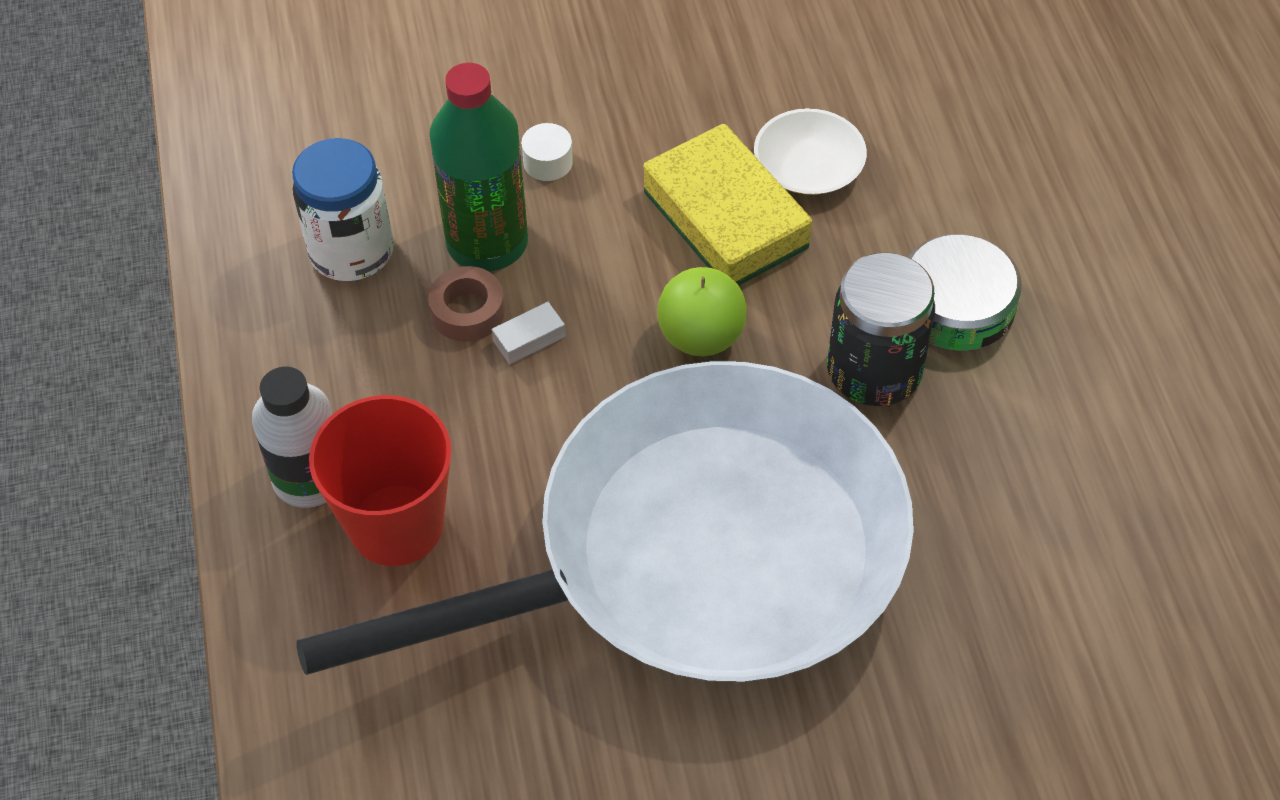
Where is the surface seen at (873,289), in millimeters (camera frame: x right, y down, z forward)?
(155, -74, 1261)

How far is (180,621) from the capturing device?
2211 mm

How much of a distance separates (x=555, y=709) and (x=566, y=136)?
462 mm

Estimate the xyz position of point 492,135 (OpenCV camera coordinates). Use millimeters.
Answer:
(-101, -180, 1291)

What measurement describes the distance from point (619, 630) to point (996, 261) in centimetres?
38.9

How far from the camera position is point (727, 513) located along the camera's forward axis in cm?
127.4

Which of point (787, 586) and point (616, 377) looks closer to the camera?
point (787, 586)

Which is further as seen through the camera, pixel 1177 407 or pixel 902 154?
pixel 902 154

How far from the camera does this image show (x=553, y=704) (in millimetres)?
1201

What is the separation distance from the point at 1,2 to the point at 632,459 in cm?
186.0

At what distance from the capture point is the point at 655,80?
1500 mm

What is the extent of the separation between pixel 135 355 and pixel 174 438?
0.14m

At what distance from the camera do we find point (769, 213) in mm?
1381

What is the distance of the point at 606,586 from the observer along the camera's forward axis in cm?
124.4

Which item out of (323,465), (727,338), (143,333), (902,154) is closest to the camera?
(323,465)

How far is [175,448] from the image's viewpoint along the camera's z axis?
234.5 cm

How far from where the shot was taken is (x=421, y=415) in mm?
1225
